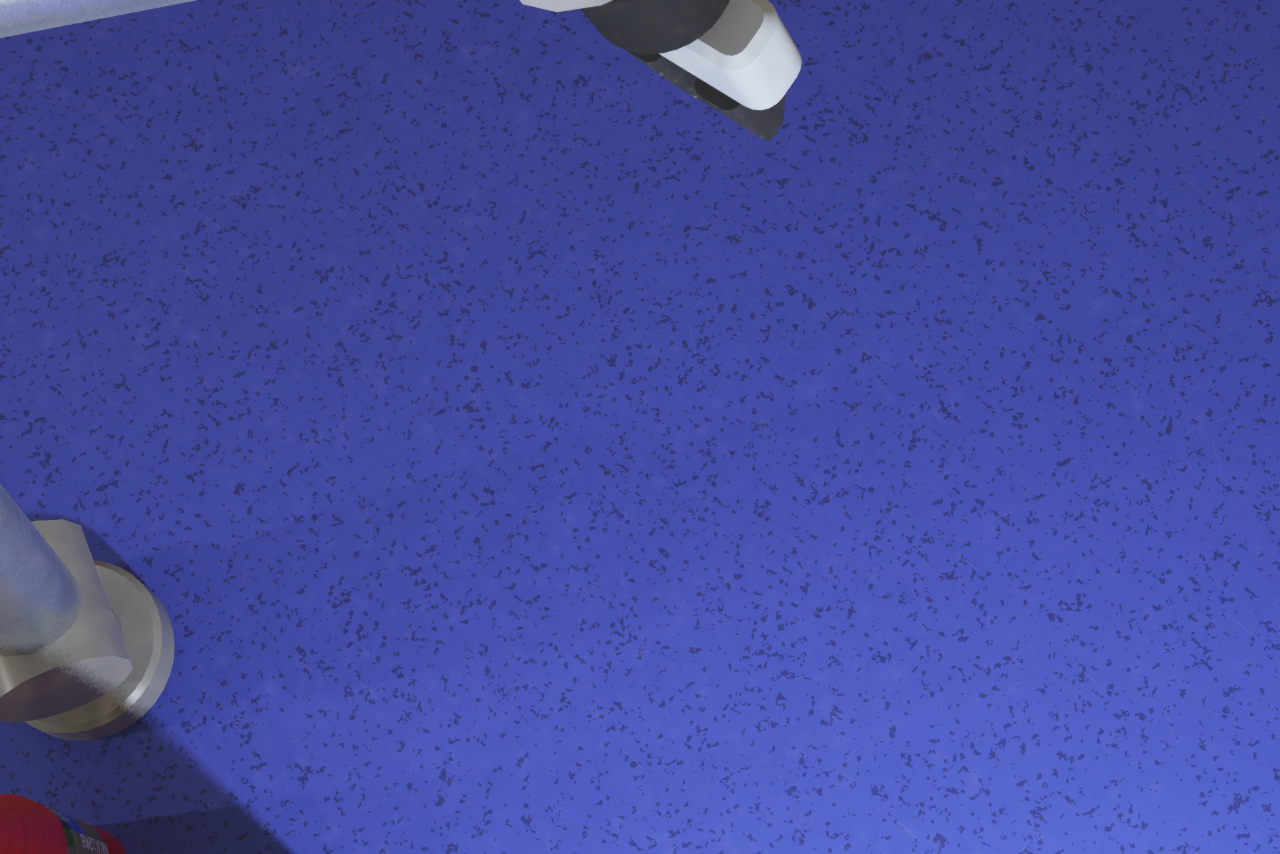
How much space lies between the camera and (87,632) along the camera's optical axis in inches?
46.49

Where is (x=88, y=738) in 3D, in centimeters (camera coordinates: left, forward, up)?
(35.0, 127.7, -19.8)

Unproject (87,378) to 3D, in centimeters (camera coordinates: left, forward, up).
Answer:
(37.5, 136.9, 3.3)

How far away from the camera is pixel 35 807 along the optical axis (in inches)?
44.52

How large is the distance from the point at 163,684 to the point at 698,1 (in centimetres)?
65.9

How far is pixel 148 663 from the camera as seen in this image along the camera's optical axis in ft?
4.146

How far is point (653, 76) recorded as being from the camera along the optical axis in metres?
1.412

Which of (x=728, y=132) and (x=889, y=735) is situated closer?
(x=889, y=735)

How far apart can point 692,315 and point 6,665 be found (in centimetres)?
49.1

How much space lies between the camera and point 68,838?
115.4 centimetres

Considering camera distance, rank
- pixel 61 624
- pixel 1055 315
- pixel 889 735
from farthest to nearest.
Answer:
pixel 1055 315 → pixel 889 735 → pixel 61 624

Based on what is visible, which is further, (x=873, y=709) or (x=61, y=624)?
(x=873, y=709)

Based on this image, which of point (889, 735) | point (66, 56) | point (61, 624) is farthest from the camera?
point (66, 56)

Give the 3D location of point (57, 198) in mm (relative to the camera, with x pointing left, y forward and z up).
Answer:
(409, 1415, 161)

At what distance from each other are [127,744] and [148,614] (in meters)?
0.086

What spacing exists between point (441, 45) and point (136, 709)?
0.510 m

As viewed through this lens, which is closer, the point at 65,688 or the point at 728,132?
the point at 65,688

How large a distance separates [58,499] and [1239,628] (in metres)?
0.770

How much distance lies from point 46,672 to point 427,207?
421mm

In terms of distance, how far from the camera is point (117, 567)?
1289 mm

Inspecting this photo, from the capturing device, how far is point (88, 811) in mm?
1271

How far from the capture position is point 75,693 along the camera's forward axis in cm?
121.4

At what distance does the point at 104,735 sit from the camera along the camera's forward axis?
50.33 inches
